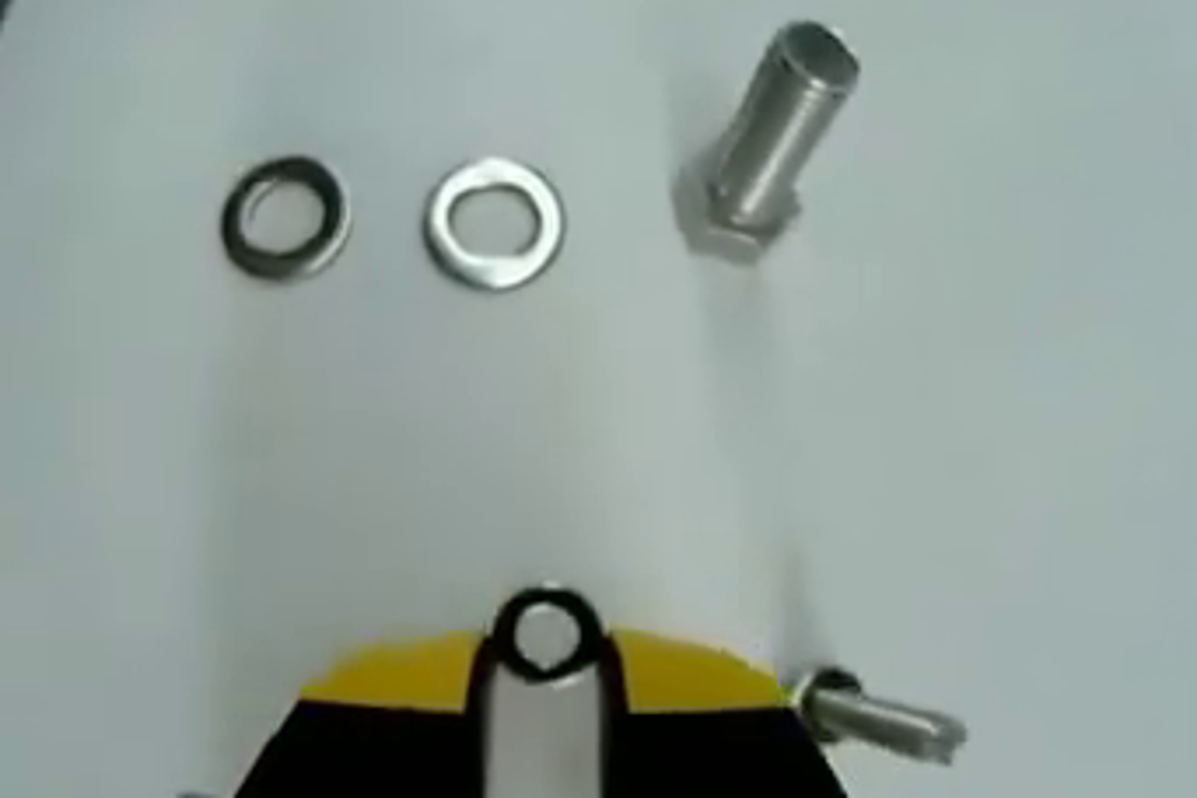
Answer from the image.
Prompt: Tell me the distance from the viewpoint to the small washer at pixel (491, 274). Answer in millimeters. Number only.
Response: 181

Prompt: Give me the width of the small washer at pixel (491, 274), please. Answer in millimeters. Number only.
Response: 34

